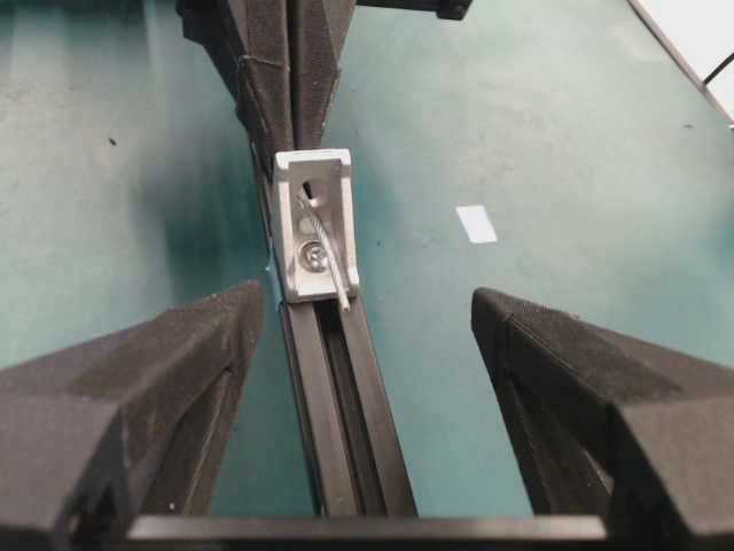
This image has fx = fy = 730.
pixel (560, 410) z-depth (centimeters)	11.2
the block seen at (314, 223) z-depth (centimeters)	19.3
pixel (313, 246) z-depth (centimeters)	19.3
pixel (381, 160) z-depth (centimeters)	28.1
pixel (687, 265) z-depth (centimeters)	26.3
